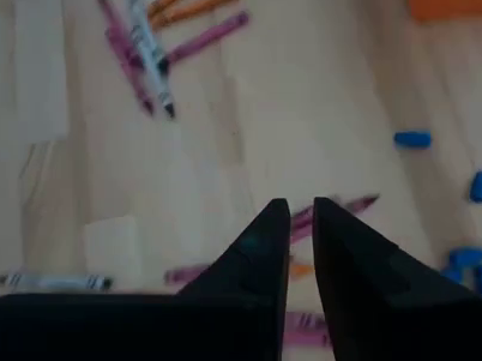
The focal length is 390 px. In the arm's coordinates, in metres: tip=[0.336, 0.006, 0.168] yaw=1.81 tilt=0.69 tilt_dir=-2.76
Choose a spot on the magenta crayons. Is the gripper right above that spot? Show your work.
Magenta crayons: pixel (362, 204)
Where the gripper would land: (305, 252)
Error right in the picture: about 0.042 m
Error up in the picture: about 0.033 m
Picture right, in the arm's axes = (cos(yaw), sin(yaw)) = (cos(1.81), sin(1.81)) = (-0.237, 0.972)
Picture up, in the arm's axes = (-sin(yaw), cos(yaw)) = (-0.972, -0.237)
Move = error right * picture right + error up * picture up = 0.042 * (-0.237, 0.972) + 0.033 * (-0.972, -0.237) = (-0.042, 0.033) m
New position = tip + move = (0.336, 0.006) + (-0.042, 0.033) = (0.294, 0.039) m
Distance to move = sqrt((-0.042)^2 + 0.033^2) = 0.053 m
Lined up (within 0.02 m)? 0.053 >= 0.02, so no
